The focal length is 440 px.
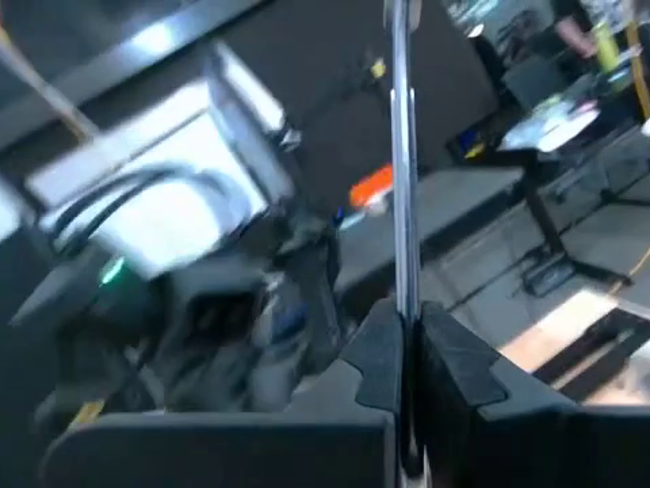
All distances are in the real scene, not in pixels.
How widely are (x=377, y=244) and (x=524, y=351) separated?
1.280 ft

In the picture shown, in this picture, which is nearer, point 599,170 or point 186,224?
point 186,224

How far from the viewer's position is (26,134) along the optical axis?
2823 mm

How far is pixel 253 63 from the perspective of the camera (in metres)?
2.998

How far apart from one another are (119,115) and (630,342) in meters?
3.070

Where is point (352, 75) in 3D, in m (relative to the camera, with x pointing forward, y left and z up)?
(1.172, -0.077, 0.452)

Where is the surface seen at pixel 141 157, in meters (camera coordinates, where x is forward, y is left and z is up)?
(2.806, 1.120, 0.530)

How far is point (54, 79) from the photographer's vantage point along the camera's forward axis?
2819 millimetres

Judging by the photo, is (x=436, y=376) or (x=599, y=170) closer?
(x=436, y=376)

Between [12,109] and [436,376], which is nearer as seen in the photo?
[436,376]

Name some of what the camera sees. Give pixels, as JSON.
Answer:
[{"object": "slim silver wrench", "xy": [398, 161]}]

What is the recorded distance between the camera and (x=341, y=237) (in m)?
1.200

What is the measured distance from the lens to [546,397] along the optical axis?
0.058m

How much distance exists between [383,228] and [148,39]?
2.525m

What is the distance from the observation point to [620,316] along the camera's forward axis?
569mm

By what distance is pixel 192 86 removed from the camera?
9.660ft

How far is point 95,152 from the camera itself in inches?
113.62

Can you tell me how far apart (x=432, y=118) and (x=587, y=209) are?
1.243 m
